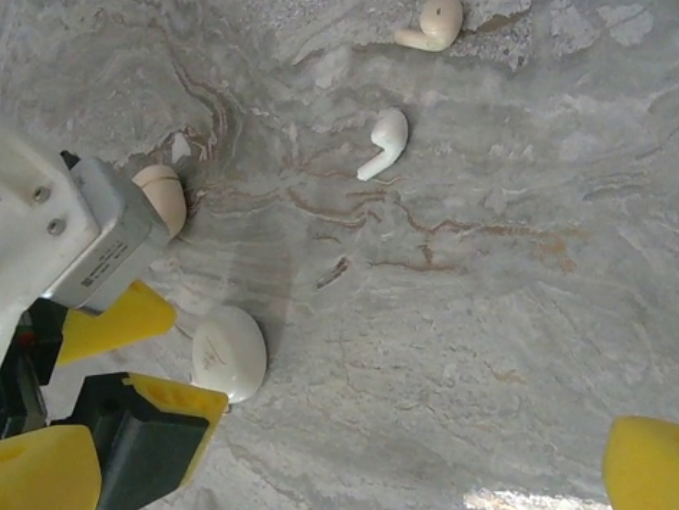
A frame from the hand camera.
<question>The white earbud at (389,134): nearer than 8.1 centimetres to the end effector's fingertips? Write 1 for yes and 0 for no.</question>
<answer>0</answer>
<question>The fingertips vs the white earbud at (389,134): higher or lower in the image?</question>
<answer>lower</answer>
